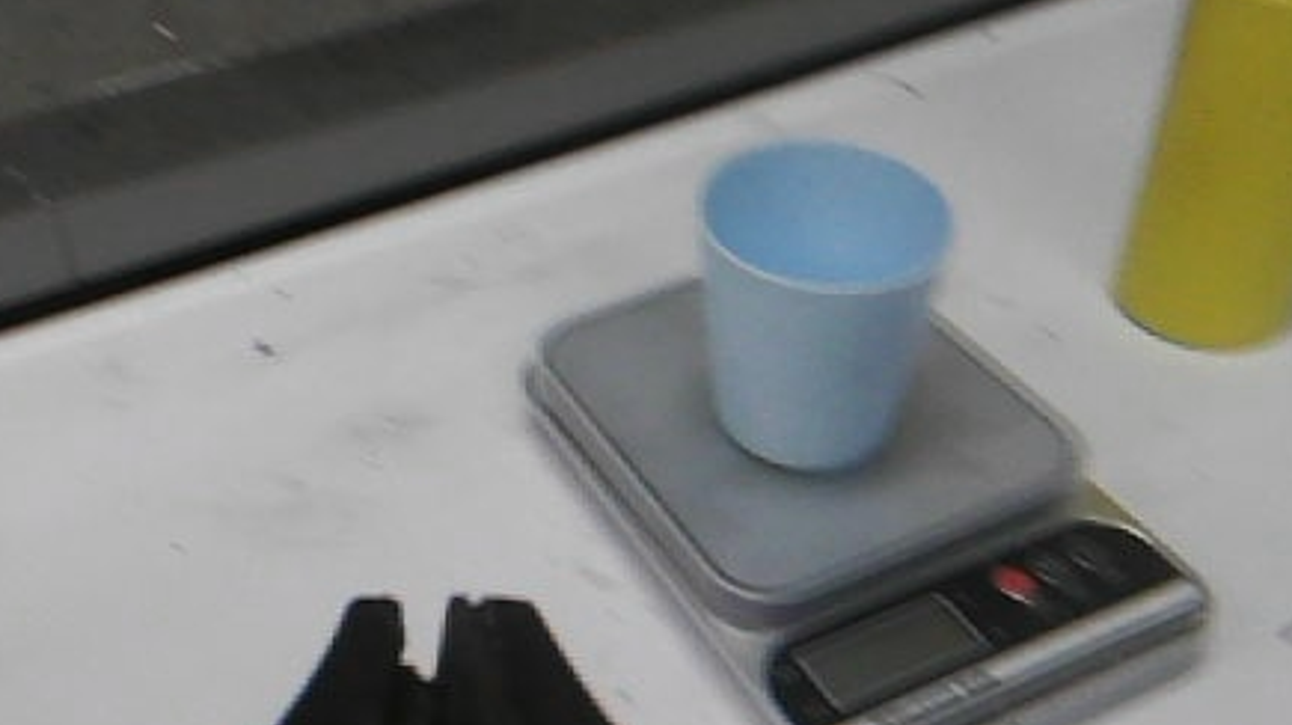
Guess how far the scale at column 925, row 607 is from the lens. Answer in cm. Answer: Roughly 44.4 cm.
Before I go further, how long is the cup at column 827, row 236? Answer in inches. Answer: About 4.1 in, I think.
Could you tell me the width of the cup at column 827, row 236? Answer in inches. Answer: 2.5 in wide.
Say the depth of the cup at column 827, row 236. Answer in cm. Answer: It's about 47.3 cm away.
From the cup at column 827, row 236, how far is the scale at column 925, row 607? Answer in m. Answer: Best guess: 0.121 m.
